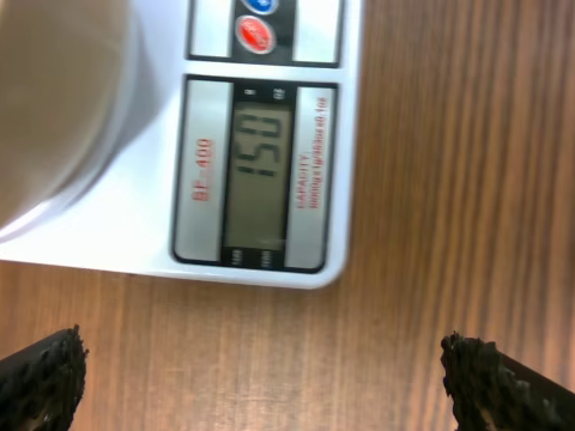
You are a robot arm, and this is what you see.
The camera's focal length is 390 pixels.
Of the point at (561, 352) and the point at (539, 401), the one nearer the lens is the point at (539, 401).
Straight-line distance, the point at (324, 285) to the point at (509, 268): 6.9 cm.
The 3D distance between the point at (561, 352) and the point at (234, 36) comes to 16.6 cm.
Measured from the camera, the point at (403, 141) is 15.2 cm away.
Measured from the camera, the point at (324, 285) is 15.4 cm away.
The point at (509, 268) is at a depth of 14.7 cm.
